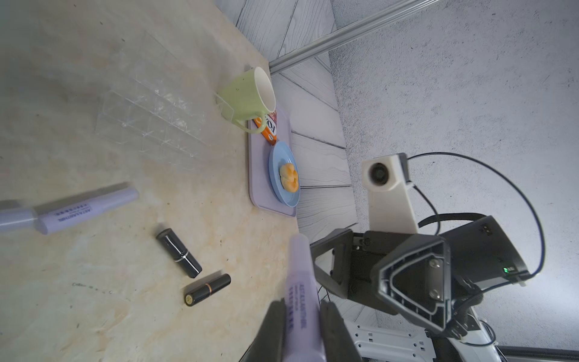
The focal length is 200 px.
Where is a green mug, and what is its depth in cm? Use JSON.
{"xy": [250, 97], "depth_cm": 39.0}
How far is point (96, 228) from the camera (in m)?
0.210
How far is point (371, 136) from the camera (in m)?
0.738
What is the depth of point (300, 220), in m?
0.807
